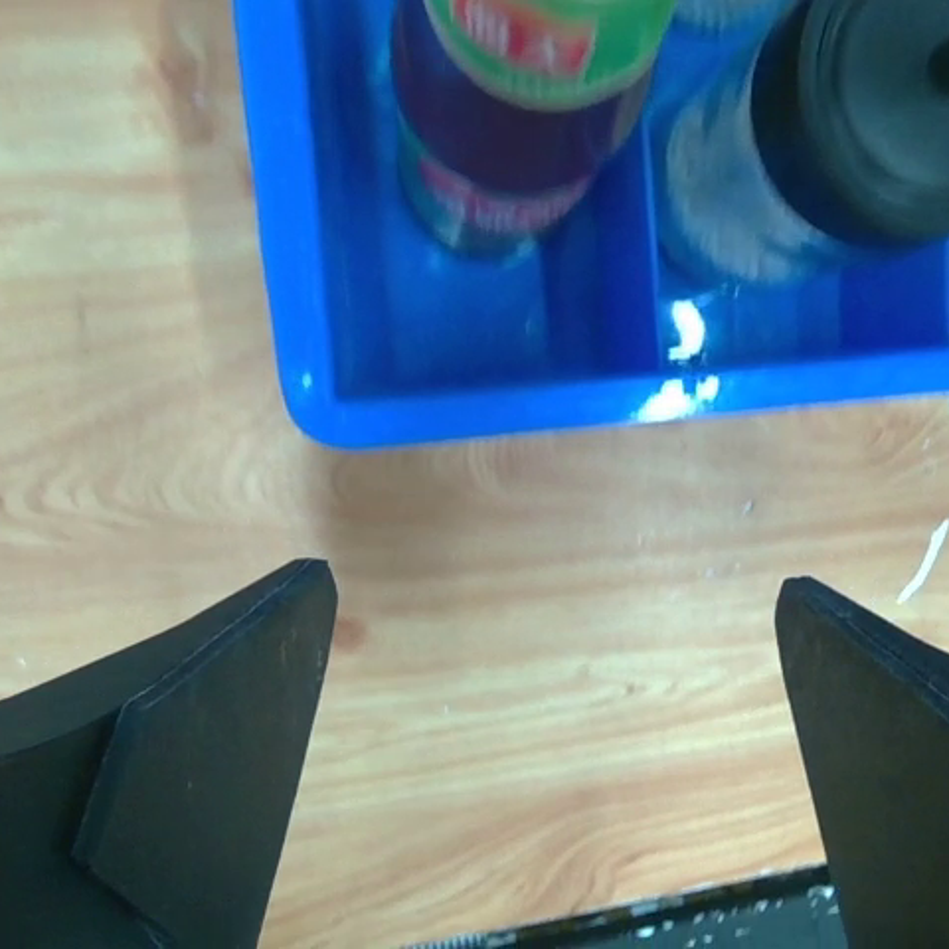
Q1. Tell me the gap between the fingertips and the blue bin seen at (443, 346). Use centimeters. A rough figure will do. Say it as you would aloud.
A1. fourteen centimetres

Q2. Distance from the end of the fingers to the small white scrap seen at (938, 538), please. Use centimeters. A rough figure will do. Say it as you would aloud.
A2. twenty-one centimetres

